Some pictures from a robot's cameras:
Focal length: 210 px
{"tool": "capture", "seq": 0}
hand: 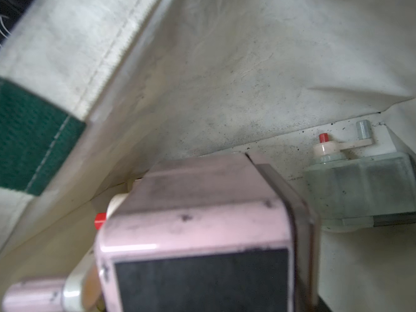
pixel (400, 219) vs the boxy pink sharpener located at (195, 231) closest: boxy pink sharpener located at (195, 231)
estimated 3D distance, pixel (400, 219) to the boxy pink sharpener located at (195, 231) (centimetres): 21.2
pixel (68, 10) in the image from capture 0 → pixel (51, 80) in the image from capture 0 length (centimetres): 2.5
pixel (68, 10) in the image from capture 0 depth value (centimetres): 8.2
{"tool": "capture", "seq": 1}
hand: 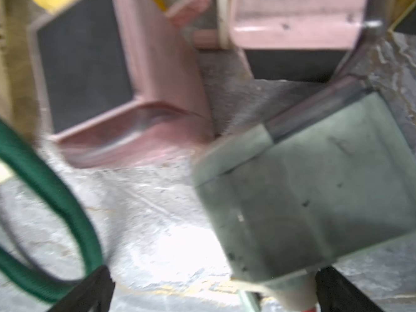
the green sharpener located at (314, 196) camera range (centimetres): 8.1
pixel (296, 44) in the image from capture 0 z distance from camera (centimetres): 12.7
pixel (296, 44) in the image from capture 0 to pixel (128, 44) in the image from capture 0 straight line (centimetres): 9.8
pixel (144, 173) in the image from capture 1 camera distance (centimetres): 16.9
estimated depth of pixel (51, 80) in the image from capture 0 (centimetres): 8.4
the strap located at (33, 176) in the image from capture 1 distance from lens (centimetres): 13.0
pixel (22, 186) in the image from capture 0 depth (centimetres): 9.2
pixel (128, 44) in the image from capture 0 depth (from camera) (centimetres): 9.0
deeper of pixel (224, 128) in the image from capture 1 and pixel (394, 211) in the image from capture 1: pixel (224, 128) in the image from capture 1
